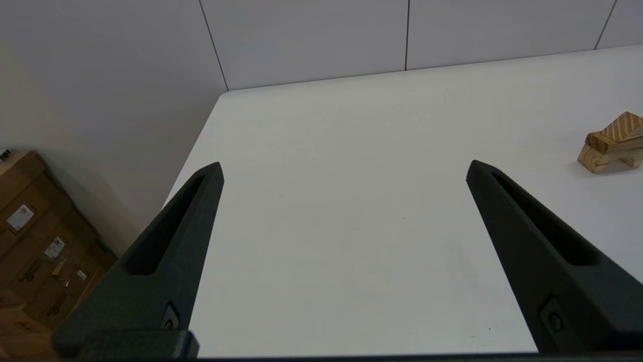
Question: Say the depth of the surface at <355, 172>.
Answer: 46.1 cm

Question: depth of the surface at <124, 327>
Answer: 6.2 cm

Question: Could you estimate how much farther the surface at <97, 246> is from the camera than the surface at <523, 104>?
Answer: 54.0 cm

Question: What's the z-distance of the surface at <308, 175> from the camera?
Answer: 46.7 cm

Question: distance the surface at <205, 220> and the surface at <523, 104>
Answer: 60.9 cm

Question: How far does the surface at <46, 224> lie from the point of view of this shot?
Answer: 89.2 cm

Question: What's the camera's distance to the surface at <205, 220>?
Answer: 10.2 cm

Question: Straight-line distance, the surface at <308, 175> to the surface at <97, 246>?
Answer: 100.6 cm

